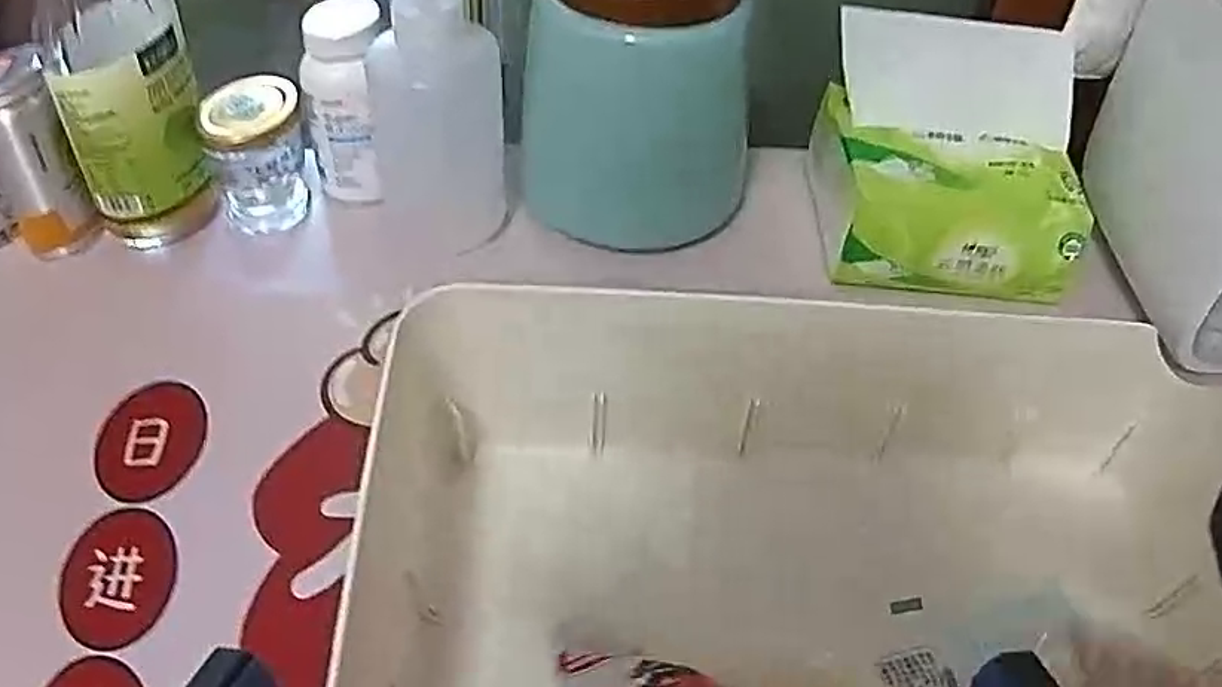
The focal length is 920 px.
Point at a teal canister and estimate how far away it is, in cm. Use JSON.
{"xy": [638, 79], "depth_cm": 36.5}
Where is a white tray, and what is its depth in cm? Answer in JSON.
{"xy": [573, 455], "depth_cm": 36.7}
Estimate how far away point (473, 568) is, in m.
0.335
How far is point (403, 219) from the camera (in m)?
0.432
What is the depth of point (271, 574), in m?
0.332
